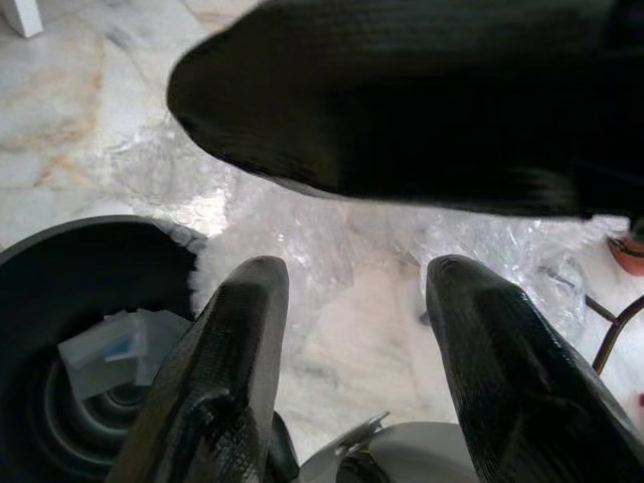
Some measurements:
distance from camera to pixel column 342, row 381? ~72.6 cm
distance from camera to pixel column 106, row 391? ~54.9 cm
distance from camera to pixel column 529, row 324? ~6.4 cm
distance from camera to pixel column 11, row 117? ~68.3 cm
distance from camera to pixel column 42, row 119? ~70.3 cm
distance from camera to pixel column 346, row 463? ~36.9 cm
